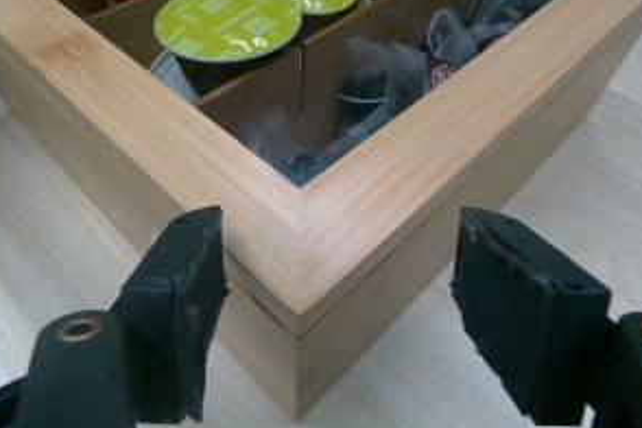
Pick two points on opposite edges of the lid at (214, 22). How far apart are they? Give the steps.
True span ≈ 5.2 cm
Endpoints: (156, 22), (300, 22)
Apparent span = 300 - 156 = 144 px
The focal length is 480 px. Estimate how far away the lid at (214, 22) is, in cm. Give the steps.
Depth = focal length · true span / apparent span = 480 · 5.2 / 144 = 17.3 cm
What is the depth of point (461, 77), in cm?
14.4
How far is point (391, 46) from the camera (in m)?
0.166
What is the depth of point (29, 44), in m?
0.152
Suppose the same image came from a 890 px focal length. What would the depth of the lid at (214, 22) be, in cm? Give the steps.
Depth = focal length · true span / apparent span = 890 · 5.2 / 144 = 32.1 cm
